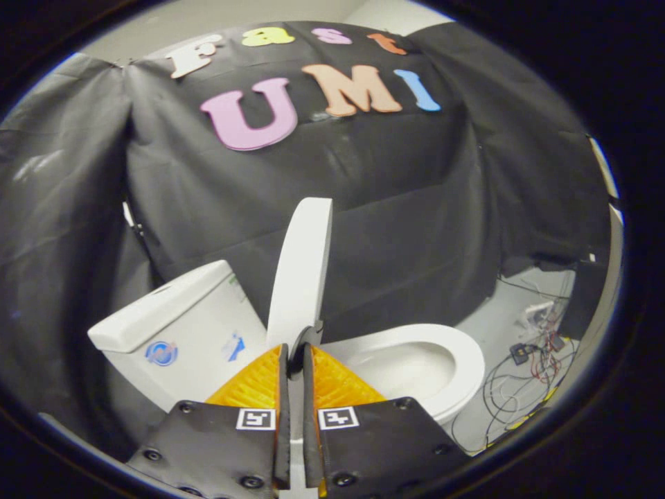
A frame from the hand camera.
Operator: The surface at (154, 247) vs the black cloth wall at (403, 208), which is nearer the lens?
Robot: the surface at (154, 247)
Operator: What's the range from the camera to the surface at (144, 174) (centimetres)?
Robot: 50.6 centimetres
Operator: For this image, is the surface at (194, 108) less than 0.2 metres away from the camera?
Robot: no
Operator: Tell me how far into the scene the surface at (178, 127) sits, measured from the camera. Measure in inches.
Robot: 20.8 inches
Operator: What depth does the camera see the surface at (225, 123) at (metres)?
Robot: 0.570 metres
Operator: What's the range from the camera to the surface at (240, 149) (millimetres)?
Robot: 609 millimetres
